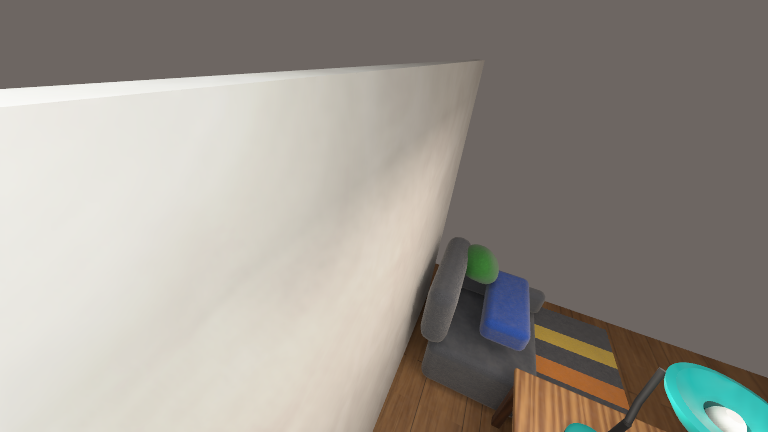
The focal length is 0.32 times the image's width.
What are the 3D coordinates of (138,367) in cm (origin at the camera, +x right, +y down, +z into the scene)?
(-24.1, 14.9, 26.5)

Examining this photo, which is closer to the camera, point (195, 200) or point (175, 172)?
point (175, 172)

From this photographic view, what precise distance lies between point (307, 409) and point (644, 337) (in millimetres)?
4163

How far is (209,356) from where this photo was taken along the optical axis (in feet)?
1.136

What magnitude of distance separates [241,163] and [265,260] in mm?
151

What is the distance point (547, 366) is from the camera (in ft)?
7.402

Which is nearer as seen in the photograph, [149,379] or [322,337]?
[149,379]

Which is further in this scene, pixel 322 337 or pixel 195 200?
pixel 322 337

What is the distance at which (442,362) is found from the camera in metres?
2.323

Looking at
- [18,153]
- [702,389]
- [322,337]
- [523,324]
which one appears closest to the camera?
[18,153]

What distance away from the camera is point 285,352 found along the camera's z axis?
52.3cm

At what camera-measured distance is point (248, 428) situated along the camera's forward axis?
47.9 centimetres

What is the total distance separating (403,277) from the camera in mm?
1487

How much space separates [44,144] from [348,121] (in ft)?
1.248

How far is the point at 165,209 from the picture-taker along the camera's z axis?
247 mm

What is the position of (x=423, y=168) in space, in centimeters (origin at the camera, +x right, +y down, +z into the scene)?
(17.2, -20.7, 117.7)

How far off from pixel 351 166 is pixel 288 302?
0.286m

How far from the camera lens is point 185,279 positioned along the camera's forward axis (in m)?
0.285

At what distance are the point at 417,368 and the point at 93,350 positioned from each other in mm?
2841

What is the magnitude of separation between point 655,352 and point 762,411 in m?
2.557

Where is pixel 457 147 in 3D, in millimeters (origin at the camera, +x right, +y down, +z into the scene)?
(555, -517, 2039)

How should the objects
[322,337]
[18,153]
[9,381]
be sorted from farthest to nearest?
[322,337] → [9,381] → [18,153]

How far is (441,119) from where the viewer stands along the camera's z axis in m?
1.232
